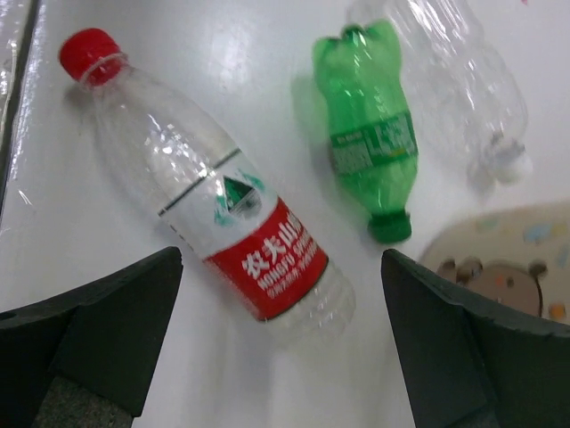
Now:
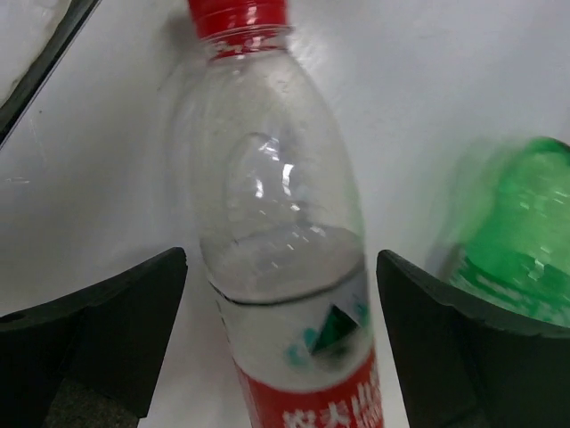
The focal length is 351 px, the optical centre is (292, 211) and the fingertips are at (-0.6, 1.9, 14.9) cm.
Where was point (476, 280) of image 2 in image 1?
[337, 142]
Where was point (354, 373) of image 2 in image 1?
[270, 216]
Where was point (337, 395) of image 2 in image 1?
[266, 233]
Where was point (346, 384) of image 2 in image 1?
[267, 225]
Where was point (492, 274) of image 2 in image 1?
[343, 131]
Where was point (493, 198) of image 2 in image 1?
[323, 94]
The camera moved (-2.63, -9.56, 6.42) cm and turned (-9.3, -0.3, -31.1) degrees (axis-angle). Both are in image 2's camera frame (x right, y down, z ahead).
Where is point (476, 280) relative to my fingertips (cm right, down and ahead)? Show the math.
Same point in image 1: (337, 142)
Lens distortion: small
Corrected for the turn = (337, 142) rotated by (9.3, 0.3, 31.1) degrees = (386, 119)
Parallax in y = 119 - 280 = -161 px
Pixels from centre = 119 - 211 = -92 px
Depth = (focal length * move down - pixels from centre * move ahead) / parallax = (351 * (-9.56) - (-92) * 6.42) / (-161) = (-3355.56 - (-590.64)) / (-161) = -2764.92 / (-161) = 17.2 cm
Right of the camera = (x - centre x) * depth / focal length = (476 - 292) * 17.2 / 351 = 9.0 cm
Down from the camera = (y - centre y) * depth / focal length = (280 - 211) * 17.2 / 351 = 3.4 cm
Offset = (right, down, depth) - fingertips = (9.0, 3.4, 17.2) - (-0.6, 1.9, 14.9) = (9.6, 1.5, 2.3) cm
Is that point where the fingertips would close? no
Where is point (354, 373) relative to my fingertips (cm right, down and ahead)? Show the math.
Same point in image 1: (270, 216)
Lens distortion: small
Corrected for the turn = (270, 216) rotated by (9.3, 0.3, 31.1) degrees = (287, 150)
Parallax in y = 150 - 373 = -223 px
Pixels from centre = 150 - 211 = -61 px
Depth = (focal length * move down - pixels from centre * move ahead) / parallax = (351 * (-9.56) - (-61) * 6.42) / (-223) = (-3355.56 - (-391.62)) / (-223) = -2963.94 / (-223) = 13.3 cm
Right of the camera = (x - centre x) * depth / focal length = (354 - 292) * 13.3 / 351 = 2.3 cm
Down from the camera = (y - centre y) * depth / focal length = (373 - 211) * 13.3 / 351 = 6.1 cm
Offset = (right, down, depth) - fingertips = (2.3, 6.1, 13.3) - (-0.6, 1.9, 14.9) = (2.9, 4.2, -1.6) cm
Is that point where the fingertips would close? maybe
